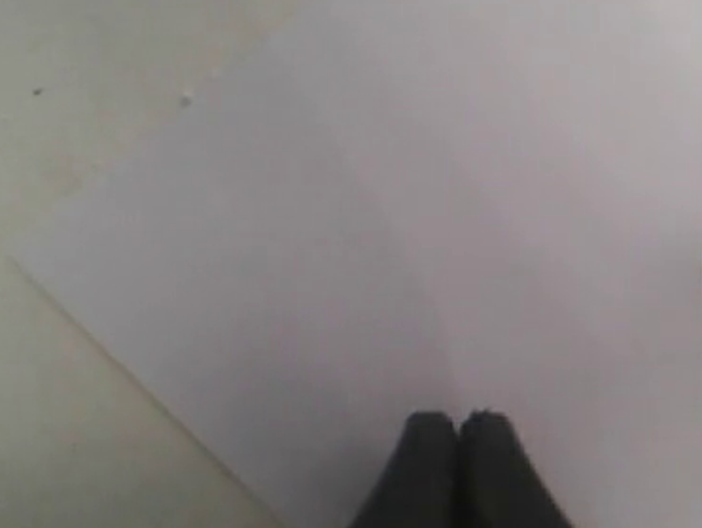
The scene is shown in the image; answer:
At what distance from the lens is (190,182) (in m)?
0.119

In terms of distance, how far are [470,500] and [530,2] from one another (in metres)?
0.077

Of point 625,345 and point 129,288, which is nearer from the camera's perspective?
point 129,288

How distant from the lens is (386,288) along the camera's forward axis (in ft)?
0.418

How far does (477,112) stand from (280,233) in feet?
0.112

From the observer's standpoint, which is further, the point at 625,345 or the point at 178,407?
the point at 625,345

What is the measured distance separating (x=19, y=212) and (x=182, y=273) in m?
0.020

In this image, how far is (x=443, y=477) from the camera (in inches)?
3.82

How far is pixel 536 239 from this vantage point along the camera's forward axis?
0.136m

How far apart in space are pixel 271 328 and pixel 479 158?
39 millimetres

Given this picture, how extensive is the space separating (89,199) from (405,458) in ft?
0.160

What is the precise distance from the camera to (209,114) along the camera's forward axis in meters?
0.120

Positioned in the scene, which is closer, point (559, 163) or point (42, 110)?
point (42, 110)

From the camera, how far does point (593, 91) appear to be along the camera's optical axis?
0.457 feet

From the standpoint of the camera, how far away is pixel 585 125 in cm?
13.9

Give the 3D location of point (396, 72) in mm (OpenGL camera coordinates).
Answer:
(6, 27, -129)

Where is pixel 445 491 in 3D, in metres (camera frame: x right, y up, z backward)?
(0.010, -0.023, -0.095)

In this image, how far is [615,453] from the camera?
0.140 metres

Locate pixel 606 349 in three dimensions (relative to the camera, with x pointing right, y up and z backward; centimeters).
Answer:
(3.9, -1.3, -14.0)

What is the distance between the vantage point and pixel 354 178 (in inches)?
4.97
